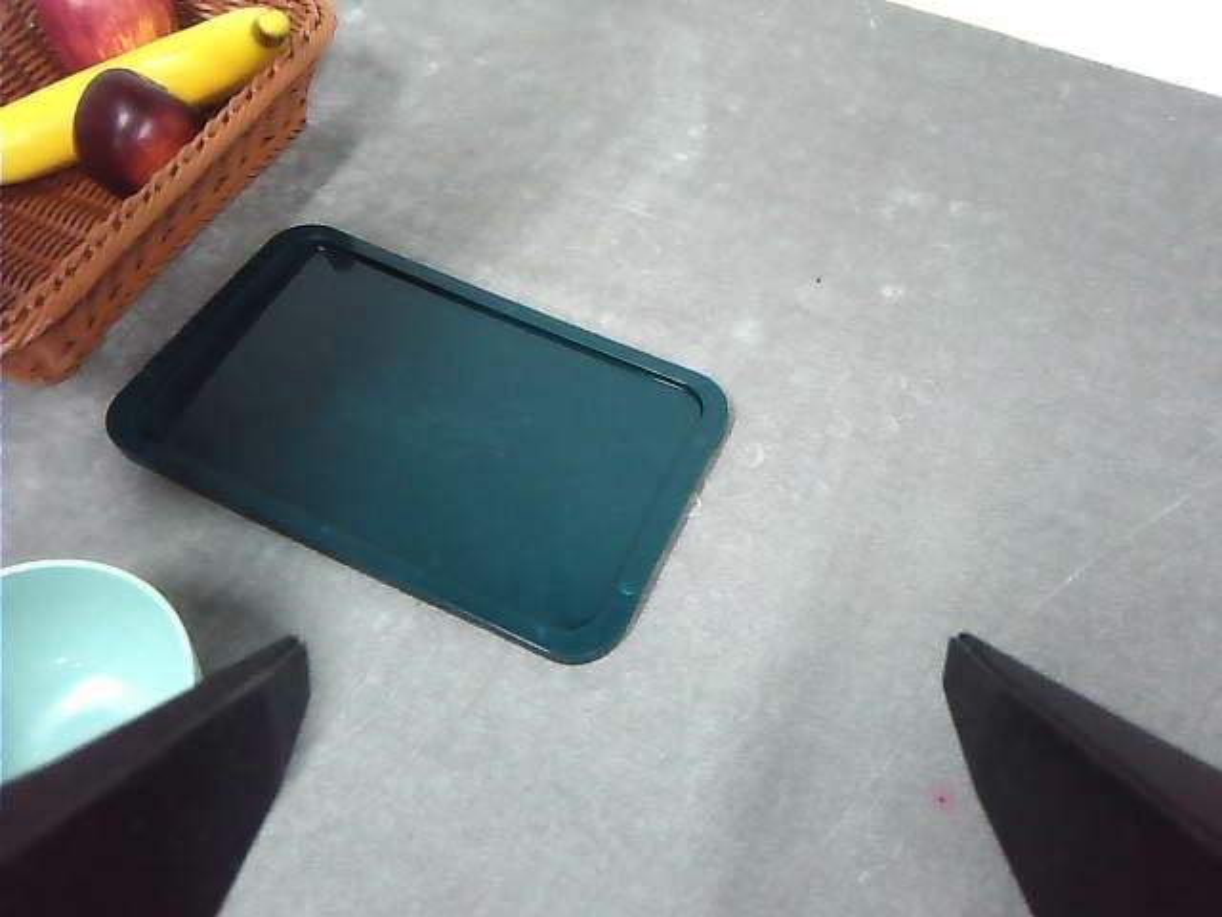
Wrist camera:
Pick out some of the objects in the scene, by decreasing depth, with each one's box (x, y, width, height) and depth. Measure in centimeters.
1. yellow banana: [0, 8, 290, 177]; 45.6 cm
2. red apple: [74, 69, 130, 128]; 42.8 cm
3. dark green tray: [107, 227, 620, 436]; 40.6 cm
4. brown wicker basket: [0, 0, 336, 382]; 38.6 cm
5. light turquoise bowl: [0, 560, 199, 219]; 34.8 cm

